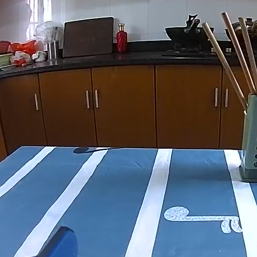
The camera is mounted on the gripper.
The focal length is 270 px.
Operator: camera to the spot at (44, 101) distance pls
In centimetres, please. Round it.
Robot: roughly 174 cm
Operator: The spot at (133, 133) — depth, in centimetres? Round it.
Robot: roughly 167 cm
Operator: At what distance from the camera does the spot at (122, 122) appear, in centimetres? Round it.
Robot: roughly 166 cm
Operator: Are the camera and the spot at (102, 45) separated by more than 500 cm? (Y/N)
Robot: N
